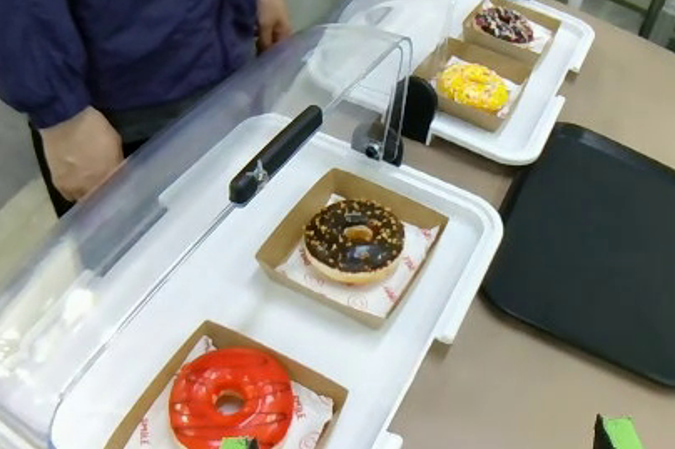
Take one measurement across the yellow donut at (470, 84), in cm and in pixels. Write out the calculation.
Actual span ≈ 9.1 cm
Opposite edges: (439, 76), (508, 94)
Span in pixels = √((508 − 439)² + (94 − 76)²) = 71 px
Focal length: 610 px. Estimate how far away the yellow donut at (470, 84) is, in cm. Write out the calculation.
Depth = focal length × actual span ÷ span in pixels = 610 × 9.1 ÷ 71 = 78.2 cm
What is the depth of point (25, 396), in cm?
27.3
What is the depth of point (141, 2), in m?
0.564
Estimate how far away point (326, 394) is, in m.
0.455
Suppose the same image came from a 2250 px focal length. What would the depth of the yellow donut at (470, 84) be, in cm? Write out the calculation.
Depth = focal length × actual span ÷ span in pixels = 2250 × 9.1 ÷ 71 = 288.4 cm
